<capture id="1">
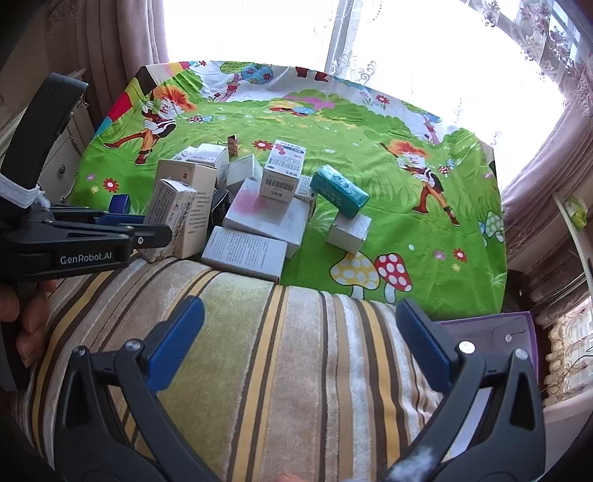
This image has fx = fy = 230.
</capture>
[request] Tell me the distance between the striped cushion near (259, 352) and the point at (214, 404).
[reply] 1.8 inches.
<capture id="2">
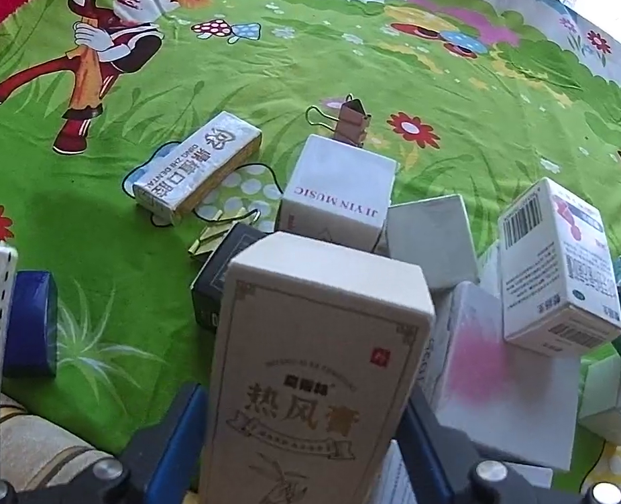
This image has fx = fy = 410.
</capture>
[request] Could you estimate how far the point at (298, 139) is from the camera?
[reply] 10.3 inches.
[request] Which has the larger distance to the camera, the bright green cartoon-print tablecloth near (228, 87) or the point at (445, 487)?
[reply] The bright green cartoon-print tablecloth near (228, 87).
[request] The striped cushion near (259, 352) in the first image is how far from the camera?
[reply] 5.1 inches.
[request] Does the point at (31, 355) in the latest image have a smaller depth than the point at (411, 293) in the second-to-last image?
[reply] Yes.
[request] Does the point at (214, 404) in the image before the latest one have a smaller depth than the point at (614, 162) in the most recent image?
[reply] Yes.
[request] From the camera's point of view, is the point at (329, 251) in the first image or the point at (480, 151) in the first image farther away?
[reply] The point at (480, 151) in the first image.
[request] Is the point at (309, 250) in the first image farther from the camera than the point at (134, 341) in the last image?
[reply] Yes.
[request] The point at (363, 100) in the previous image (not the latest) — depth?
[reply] 22.2 inches.
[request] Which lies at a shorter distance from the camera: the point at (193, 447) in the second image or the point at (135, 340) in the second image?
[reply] The point at (193, 447) in the second image.
